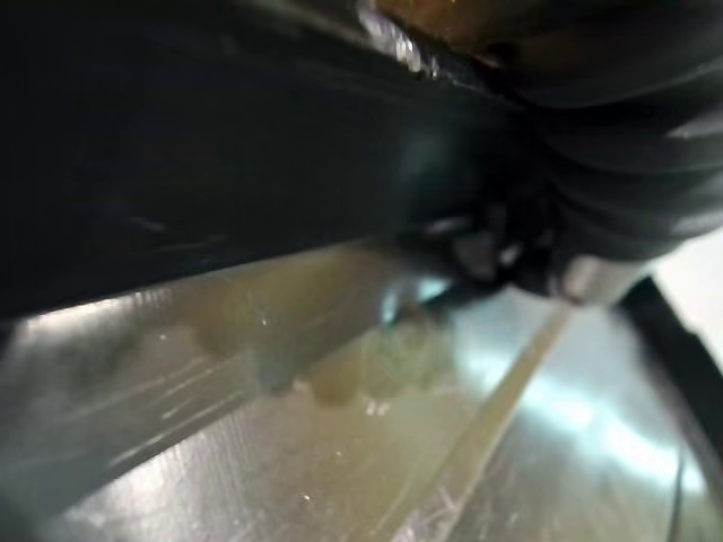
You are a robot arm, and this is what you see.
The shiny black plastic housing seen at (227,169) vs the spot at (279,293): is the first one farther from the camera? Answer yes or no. no
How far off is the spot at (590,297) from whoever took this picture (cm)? about 11.6cm
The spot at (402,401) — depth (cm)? about 8.6cm
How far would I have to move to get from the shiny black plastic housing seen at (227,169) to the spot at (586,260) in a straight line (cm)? about 9.9cm
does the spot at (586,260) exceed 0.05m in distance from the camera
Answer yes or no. yes
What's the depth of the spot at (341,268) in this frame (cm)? about 10.5cm
